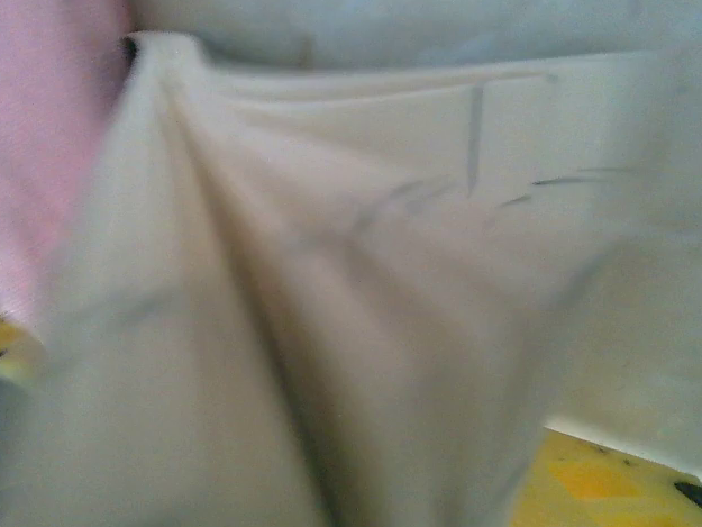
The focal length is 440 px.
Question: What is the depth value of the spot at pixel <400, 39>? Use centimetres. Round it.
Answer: From the viewpoint of this photo, the spot at pixel <400, 39> is 7 cm away.

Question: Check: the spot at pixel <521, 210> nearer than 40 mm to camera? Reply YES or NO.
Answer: NO

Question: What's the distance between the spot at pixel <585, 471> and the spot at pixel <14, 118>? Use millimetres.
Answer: The real-world distance between the spot at pixel <585, 471> and the spot at pixel <14, 118> is approximately 126 mm.

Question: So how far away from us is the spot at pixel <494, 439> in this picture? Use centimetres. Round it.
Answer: Looking through the camera, the spot at pixel <494, 439> is about 8 cm away.

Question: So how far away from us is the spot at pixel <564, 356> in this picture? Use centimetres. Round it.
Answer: In this image, the depth of the spot at pixel <564, 356> is roughly 9 cm.

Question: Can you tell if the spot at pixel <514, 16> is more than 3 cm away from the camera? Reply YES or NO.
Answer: YES

